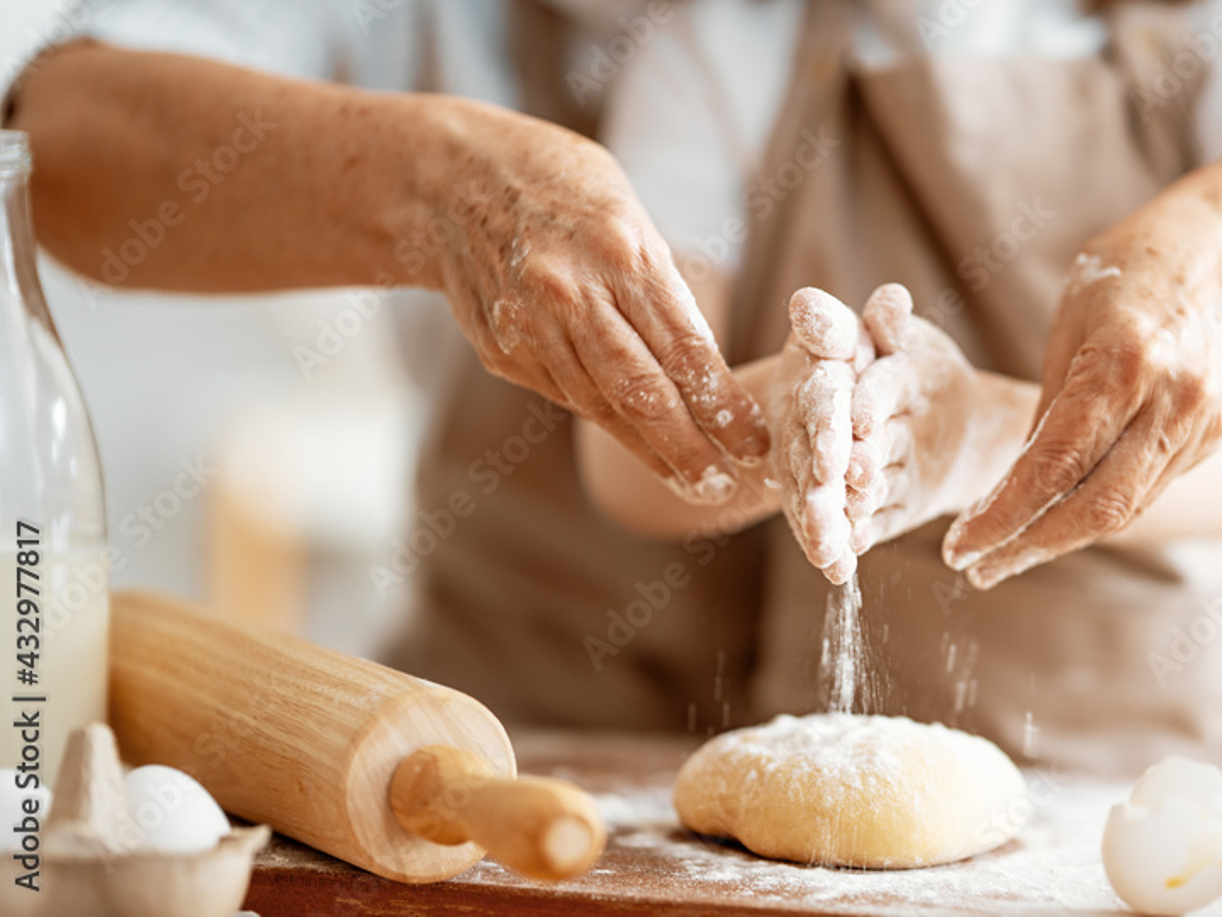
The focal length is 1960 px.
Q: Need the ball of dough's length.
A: 16.1 centimeters
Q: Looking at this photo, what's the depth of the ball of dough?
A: 88.4 centimeters
